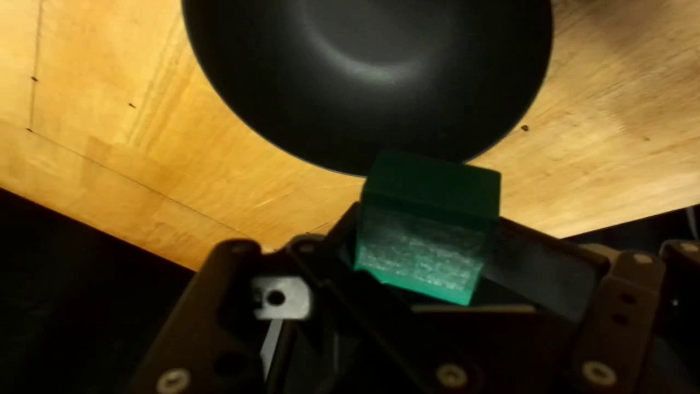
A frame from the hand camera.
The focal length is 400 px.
Q: the green block how wide
A: 4 cm
Q: Compare the depth of the bowl and the green block. Which is farther?
A: the bowl
